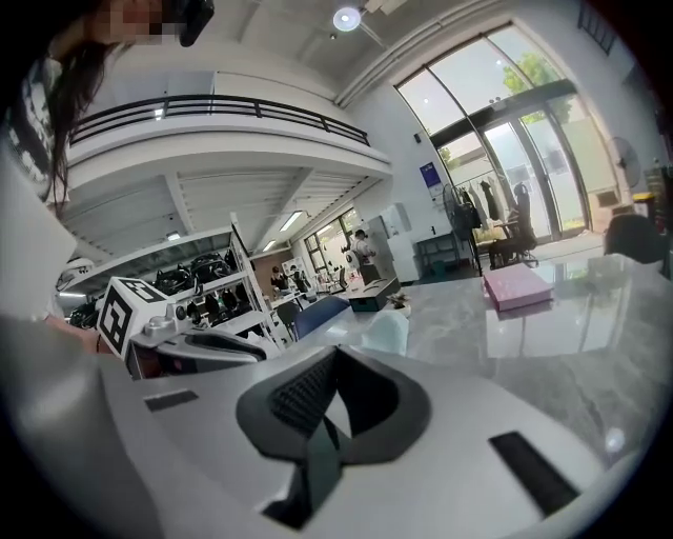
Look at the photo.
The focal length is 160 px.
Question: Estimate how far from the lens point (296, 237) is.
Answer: 498 cm.

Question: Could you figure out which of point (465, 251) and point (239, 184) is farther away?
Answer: Point (465, 251).

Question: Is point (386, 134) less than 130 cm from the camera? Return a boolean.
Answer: False

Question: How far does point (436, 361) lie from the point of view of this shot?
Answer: 27 cm.

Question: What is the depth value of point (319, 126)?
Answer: 228 cm.

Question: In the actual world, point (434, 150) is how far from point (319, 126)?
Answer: 218 cm.

